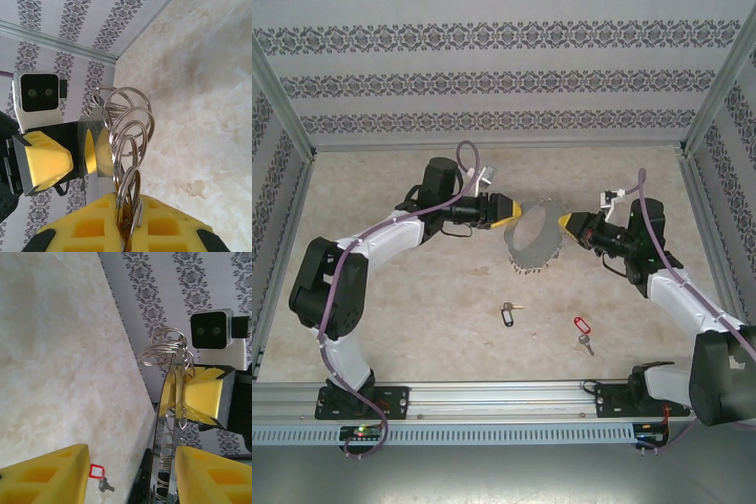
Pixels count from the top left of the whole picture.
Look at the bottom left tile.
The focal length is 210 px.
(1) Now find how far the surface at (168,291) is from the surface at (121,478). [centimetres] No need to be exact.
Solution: 51 centimetres
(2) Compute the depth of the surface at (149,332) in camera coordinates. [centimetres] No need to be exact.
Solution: 66 centimetres
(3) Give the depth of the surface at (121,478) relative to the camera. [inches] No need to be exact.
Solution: 17 inches
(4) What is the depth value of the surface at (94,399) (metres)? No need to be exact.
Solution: 0.41 metres
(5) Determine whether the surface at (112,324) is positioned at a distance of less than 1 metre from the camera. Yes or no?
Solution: Yes
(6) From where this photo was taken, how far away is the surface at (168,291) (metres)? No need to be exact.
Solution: 0.59 metres
